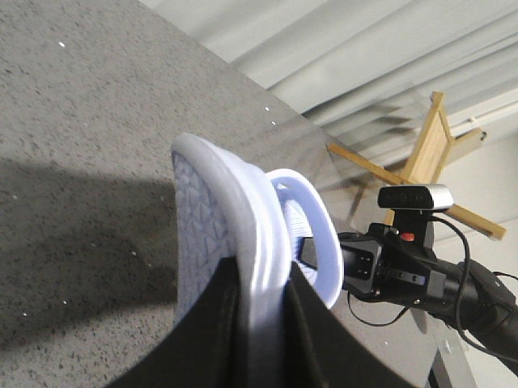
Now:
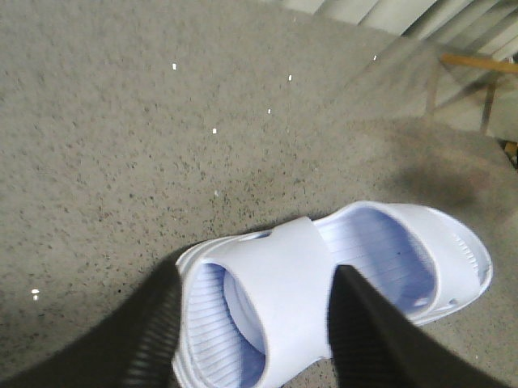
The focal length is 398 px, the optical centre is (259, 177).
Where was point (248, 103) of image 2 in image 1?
[136, 112]
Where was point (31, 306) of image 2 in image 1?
out of view
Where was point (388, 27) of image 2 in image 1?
[291, 103]
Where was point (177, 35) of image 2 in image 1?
[77, 17]
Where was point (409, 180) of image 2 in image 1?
hidden
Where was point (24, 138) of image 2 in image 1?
out of view
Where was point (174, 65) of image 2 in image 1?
[61, 43]
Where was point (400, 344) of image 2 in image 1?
on the gripper
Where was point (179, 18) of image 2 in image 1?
[86, 3]
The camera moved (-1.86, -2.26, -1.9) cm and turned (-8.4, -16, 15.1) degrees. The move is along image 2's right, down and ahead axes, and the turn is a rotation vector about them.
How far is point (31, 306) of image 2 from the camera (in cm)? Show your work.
In image 1: out of view, so can't triangulate
Estimated depth ≈ 20.7 cm
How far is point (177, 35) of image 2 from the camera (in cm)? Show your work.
In image 1: (77, 17)
Lens distortion: small
Without the rotation = (77, 17) rotated by (8.4, 16, -15.1) degrees = (151, 3)
Parallax in y = 3 - 35 = -32 px
Pixels from centre = 3 - 177 = -174 px
Depth = (focal length · move down - pixels from centre · move ahead) / parallax = (398 · (-2.26) - (-174) · (-1.9)) / (-32) = (-899.48 - 330.6) / (-32) = -1230.08 / (-32) = 38.4 cm
